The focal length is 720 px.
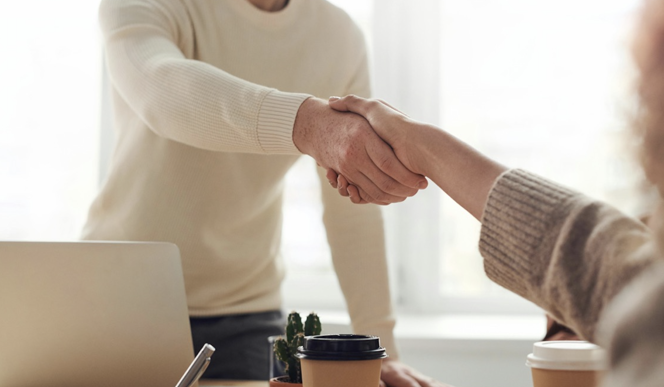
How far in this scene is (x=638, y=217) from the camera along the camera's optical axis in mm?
755

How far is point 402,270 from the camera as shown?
257 cm

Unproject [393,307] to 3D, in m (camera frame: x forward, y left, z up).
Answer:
(1.66, -0.14, -0.26)

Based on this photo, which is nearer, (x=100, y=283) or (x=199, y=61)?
(x=100, y=283)

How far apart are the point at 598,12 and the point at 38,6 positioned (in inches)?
78.5

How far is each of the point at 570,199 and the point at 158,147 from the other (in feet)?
3.52

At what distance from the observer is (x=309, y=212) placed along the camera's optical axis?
2595mm

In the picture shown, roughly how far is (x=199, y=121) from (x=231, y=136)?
0.20 feet

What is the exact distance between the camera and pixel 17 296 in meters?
1.08

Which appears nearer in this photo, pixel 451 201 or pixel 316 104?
pixel 316 104

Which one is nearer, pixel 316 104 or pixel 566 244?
pixel 566 244

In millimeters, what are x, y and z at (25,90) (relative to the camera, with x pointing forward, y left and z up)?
(2691, 1133, 380)

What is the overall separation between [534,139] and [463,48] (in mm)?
398

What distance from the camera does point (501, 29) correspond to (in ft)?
8.07

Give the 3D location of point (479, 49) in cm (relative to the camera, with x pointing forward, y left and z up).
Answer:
(248, -51, 50)

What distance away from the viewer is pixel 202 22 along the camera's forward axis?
1.64m

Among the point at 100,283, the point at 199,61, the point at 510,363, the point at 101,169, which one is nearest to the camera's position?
the point at 100,283

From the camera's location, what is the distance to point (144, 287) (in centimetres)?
104

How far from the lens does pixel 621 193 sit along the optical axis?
0.61 m

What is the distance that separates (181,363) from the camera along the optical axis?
41.4 inches

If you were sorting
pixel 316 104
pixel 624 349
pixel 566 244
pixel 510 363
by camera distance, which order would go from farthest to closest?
pixel 510 363 → pixel 316 104 → pixel 566 244 → pixel 624 349

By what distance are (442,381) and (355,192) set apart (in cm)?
114

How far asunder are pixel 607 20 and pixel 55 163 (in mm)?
2007
